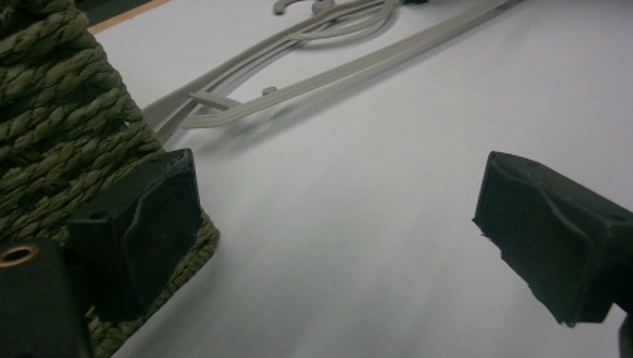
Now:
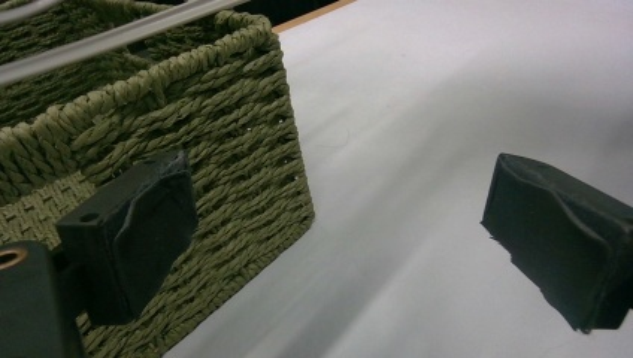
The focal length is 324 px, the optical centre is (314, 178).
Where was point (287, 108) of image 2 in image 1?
[126, 107]
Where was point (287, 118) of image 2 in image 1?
[131, 123]
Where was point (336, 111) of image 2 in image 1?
[263, 85]
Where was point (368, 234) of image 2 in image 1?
[287, 259]
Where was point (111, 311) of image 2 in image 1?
on the gripper
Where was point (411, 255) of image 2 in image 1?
[340, 288]
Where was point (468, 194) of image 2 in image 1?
[414, 194]
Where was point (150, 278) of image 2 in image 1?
on the gripper
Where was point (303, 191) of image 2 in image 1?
[193, 212]
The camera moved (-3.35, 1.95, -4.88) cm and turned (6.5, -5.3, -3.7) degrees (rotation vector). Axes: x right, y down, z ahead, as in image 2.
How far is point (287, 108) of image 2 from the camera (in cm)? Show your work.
In image 1: (126, 107)
Lens distortion: small
With the camera's turn undone = (126, 107) rotated by (-6.5, 5.3, 3.7) degrees = (171, 137)
Shift in x = 171 - 287 = -116 px
Pixels from centre = 171 - 314 = -143 px
Depth = (focal length * move right - pixels from centre * move ahead) / shift = (324 * (-3.35) - (-143) * (-4.88)) / (-116) = (-1085.4 - 697.84) / (-116) = -1783.24 / (-116) = 15.4 cm
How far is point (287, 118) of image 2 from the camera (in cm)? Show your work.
In image 1: (131, 123)
Lens distortion: small
With the camera's turn undone = (131, 123) rotated by (-6.5, 5.3, 3.7) degrees = (173, 152)
Shift in x = 173 - 287 = -114 px
Pixels from centre = 173 - 314 = -141 px
Depth = (focal length * move right - pixels from centre * move ahead) / shift = (324 * (-3.35) - (-141) * (-4.88)) / (-114) = (-1085.4 - 688.08) / (-114) = -1773.48 / (-114) = 15.6 cm
